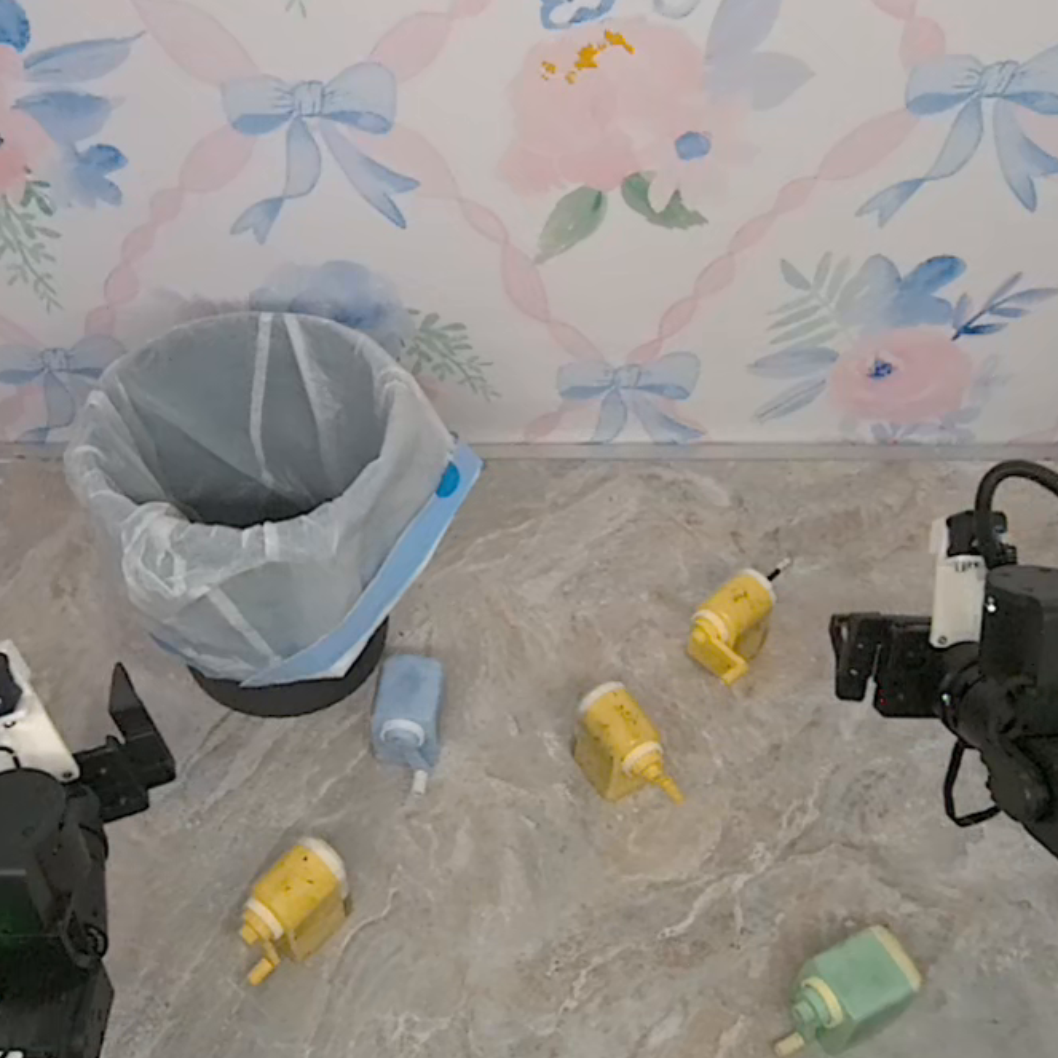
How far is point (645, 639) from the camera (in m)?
1.091
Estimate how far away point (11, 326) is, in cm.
114.9
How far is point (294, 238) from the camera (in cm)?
107.5
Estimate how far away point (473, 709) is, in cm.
104.2
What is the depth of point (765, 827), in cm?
97.1
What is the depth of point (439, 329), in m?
1.157
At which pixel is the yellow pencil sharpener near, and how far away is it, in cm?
(297, 908), 84.8 cm
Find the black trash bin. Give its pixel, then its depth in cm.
(265, 702), 103.4 cm
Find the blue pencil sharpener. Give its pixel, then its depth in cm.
(410, 691), 95.9 cm
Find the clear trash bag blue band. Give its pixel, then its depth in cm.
(284, 481), 103.1 cm
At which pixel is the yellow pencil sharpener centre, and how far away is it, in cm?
(616, 744), 93.2 cm
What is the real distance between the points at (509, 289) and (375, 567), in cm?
36.9
